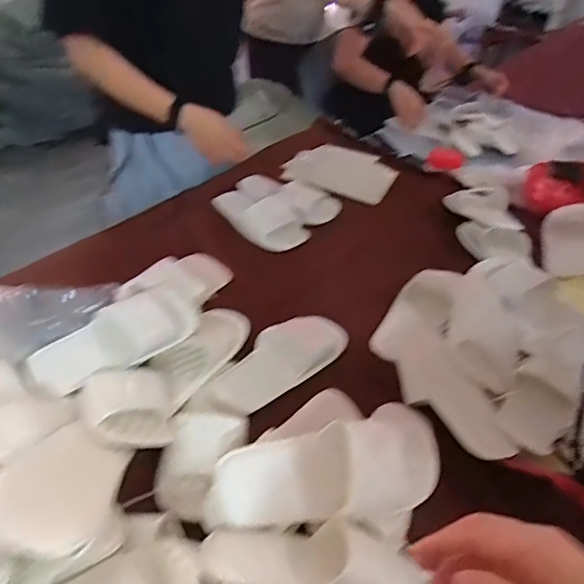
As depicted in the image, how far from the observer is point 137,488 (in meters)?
0.656

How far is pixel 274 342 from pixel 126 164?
1.969 ft

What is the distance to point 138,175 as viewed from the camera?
1170 mm

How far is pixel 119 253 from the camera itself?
3.436 feet

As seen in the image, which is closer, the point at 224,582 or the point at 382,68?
the point at 224,582

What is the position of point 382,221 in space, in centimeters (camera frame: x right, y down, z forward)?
(19.6, -15.4, 117.8)

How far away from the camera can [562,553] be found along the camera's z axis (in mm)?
325

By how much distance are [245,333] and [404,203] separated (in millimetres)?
573

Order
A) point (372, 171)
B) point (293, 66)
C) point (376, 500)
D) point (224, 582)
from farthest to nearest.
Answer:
point (293, 66), point (372, 171), point (376, 500), point (224, 582)

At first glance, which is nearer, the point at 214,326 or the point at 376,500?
the point at 376,500

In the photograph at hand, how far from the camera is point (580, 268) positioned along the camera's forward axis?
3.487 ft

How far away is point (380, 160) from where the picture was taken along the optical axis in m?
1.301

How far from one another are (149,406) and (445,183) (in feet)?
2.844

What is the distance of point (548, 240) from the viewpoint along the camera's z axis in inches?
43.68

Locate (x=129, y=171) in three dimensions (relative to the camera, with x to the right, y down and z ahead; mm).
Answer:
(-353, -263, 1182)

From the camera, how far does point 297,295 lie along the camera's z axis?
0.847 metres

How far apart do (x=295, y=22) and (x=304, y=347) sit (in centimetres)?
133.0

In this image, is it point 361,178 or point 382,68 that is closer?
point 361,178

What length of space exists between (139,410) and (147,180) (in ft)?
2.077

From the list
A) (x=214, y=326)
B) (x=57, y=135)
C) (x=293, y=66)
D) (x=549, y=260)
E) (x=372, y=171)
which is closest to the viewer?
(x=214, y=326)

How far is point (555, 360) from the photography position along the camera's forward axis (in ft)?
2.728

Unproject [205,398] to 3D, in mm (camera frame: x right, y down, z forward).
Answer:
(-117, 144, 734)

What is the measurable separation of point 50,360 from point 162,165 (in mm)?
571
